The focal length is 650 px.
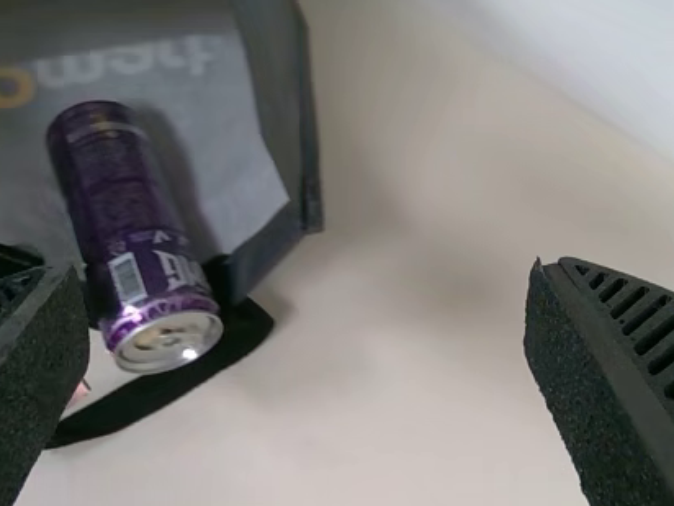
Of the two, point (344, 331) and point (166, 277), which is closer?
point (166, 277)

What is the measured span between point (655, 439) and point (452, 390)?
30.4 centimetres

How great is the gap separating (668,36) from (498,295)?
0.609 ft

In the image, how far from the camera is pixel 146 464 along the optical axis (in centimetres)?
36.0

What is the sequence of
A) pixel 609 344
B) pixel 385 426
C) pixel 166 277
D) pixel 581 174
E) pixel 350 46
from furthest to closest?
1. pixel 350 46
2. pixel 581 174
3. pixel 385 426
4. pixel 166 277
5. pixel 609 344

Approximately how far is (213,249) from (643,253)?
266 mm

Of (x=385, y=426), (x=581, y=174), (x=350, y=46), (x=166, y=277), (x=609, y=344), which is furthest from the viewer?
(x=350, y=46)

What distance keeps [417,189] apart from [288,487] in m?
0.207

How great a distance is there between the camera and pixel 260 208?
1.168 feet

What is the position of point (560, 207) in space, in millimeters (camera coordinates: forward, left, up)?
(421, -148, 30)

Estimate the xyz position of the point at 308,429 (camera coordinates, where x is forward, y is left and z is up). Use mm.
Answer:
(362, 16, -99)

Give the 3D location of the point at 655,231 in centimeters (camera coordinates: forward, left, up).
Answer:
(40.7, -20.5, 1.4)

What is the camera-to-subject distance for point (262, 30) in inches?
10.53

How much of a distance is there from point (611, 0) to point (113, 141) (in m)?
0.309

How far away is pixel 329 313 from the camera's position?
0.396 meters

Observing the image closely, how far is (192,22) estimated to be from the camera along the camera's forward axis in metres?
0.445

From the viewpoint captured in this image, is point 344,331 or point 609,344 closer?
point 609,344

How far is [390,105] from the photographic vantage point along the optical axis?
475 millimetres

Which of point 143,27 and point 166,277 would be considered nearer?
point 166,277

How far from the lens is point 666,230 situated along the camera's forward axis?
1.336ft

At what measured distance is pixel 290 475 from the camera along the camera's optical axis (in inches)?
13.81

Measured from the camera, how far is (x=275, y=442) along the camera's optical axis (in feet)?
1.181

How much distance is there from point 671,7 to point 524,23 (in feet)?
0.366
